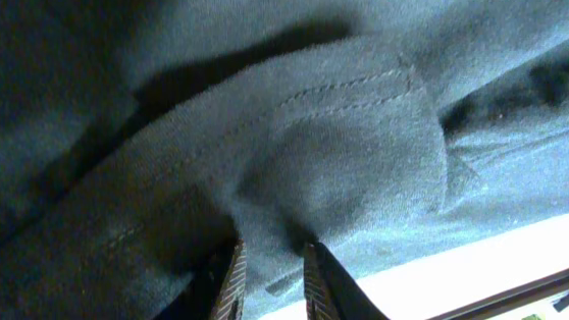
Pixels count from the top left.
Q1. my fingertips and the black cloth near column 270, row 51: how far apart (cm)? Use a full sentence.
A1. The gap between the jaw tips and the black cloth near column 270, row 51 is about 5.9 centimetres.

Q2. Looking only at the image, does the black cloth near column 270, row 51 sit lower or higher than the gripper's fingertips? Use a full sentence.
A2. The black cloth near column 270, row 51 is higher in the image.

